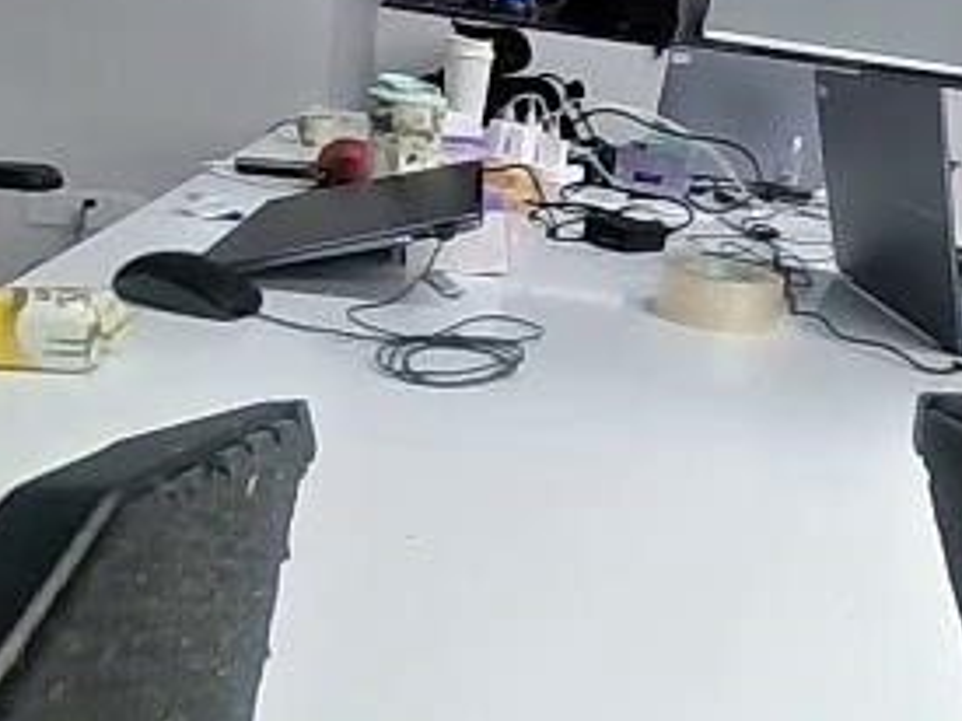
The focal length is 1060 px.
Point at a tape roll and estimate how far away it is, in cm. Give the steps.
Pixel: (729, 299)
Opposite edges: (658, 285), (785, 306)
Size in the image = sqrt((785 - 658)^2 + (306 - 285)^2) = 129 px
Physical size ≈ 11.4 cm
Depth = focal length * physical size / size in the image = 1060 * 11.4 / 129 = 93.7 cm
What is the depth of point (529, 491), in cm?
54.5
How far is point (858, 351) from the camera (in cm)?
90.8
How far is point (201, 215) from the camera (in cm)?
100.6
